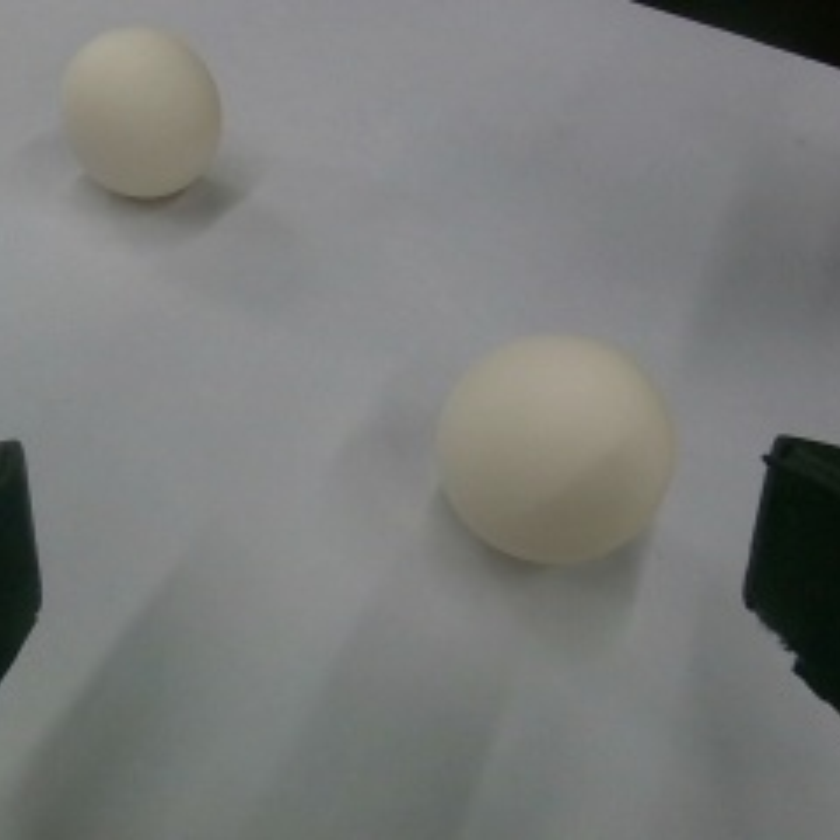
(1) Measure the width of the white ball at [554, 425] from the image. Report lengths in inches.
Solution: Looks like 1.5 in.
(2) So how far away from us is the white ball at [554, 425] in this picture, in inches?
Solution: Its depth is about 4.6 in.
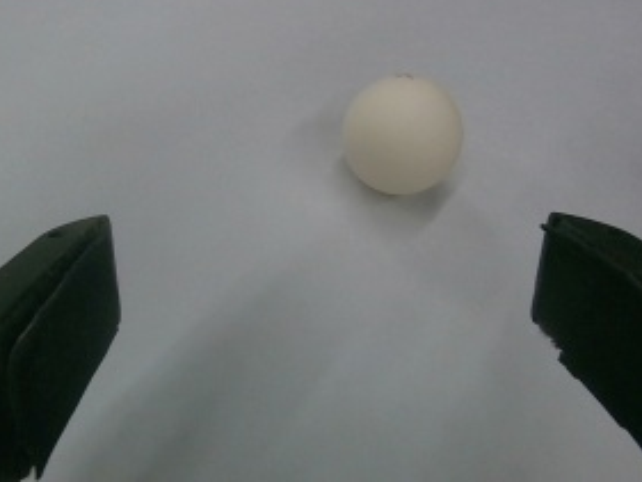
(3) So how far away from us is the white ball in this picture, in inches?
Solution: Its depth is about 6.0 in.
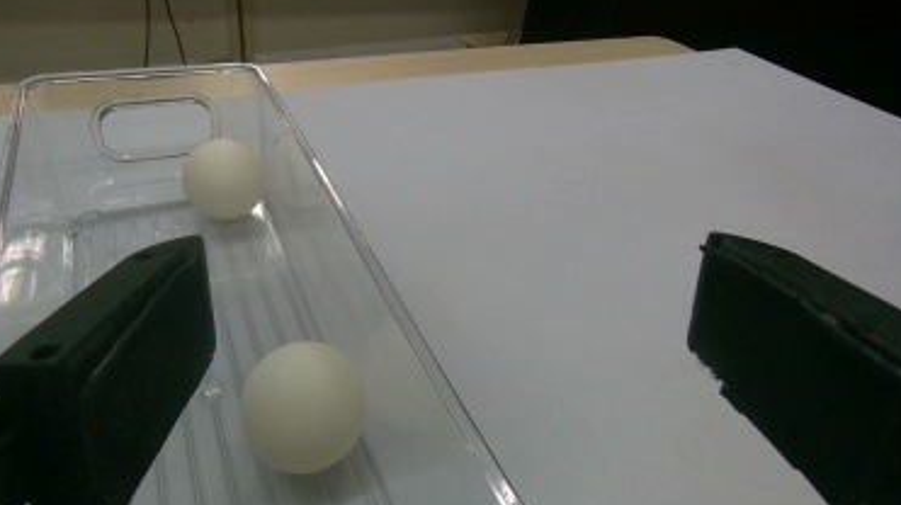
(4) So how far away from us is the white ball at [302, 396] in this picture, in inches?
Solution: Its depth is about 6.2 in.
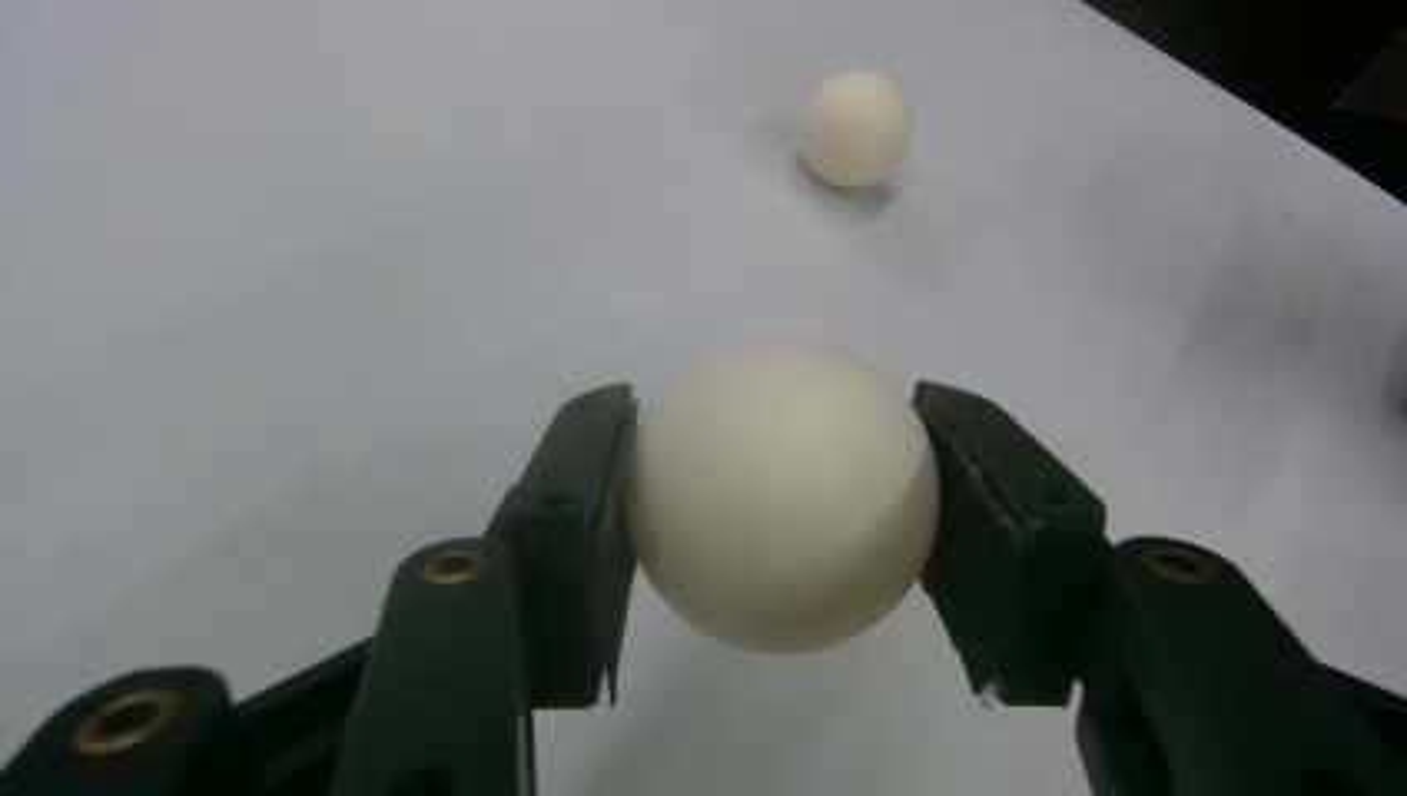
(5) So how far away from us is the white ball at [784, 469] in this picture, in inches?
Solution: Its depth is about 2.8 in.
